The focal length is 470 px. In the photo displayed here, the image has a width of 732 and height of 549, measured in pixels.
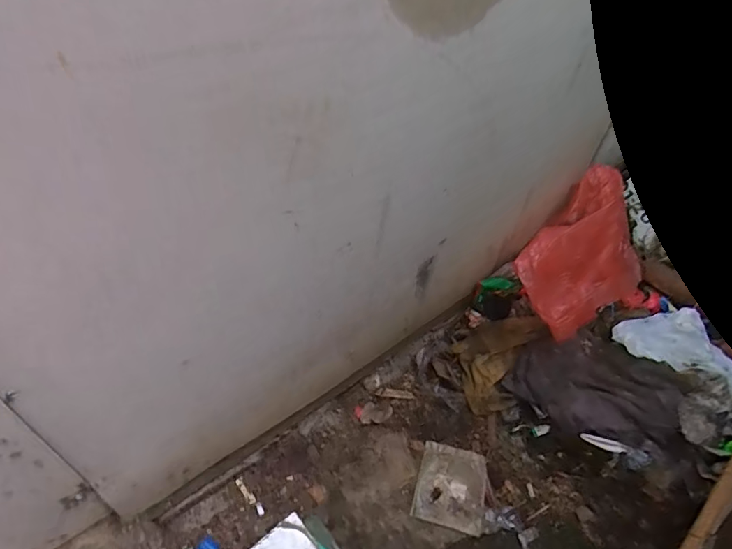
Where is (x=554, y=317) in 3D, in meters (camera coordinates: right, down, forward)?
(0.411, 0.094, 1.034)

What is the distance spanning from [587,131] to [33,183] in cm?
100.2

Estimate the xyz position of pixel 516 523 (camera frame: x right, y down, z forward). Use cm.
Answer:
(30.7, 50.9, 96.8)

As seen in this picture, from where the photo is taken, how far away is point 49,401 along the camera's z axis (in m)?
0.521

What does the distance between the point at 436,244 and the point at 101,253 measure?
59.0cm

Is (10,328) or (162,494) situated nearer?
(10,328)

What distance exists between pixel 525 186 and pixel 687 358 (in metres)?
0.530

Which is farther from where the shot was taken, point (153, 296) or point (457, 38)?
point (457, 38)

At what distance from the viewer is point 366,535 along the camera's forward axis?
940mm

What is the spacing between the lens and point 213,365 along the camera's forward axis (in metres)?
0.684

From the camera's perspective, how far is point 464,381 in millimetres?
1114

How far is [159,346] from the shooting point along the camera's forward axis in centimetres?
57.7

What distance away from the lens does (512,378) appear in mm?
1095

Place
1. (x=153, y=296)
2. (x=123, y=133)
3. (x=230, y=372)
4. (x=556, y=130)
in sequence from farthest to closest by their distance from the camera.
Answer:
(x=556, y=130), (x=230, y=372), (x=153, y=296), (x=123, y=133)

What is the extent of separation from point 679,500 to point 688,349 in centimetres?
31.5

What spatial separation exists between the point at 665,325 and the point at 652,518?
40.9 cm

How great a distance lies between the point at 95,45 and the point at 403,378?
891mm

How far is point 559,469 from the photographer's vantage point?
1011 millimetres

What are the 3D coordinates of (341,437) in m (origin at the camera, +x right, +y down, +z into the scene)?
(-0.053, 0.360, 1.046)

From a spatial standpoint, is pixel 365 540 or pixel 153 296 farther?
pixel 365 540

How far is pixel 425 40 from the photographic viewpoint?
553 mm

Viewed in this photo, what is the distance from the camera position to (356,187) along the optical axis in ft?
2.056

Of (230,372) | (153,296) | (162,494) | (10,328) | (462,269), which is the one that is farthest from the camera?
(462,269)
